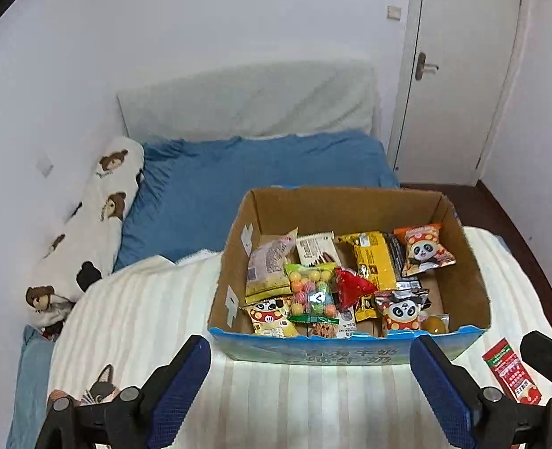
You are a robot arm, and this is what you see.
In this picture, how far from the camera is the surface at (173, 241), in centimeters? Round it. The surface at (173, 241) sits about 102cm away.
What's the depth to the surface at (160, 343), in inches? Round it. The surface at (160, 343) sits about 14in away.
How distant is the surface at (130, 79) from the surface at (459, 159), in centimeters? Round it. It's about 235cm.
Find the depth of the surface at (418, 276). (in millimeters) Depth: 403mm.
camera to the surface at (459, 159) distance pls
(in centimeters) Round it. It's roughly 171cm from the lens.
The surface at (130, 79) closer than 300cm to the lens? Yes
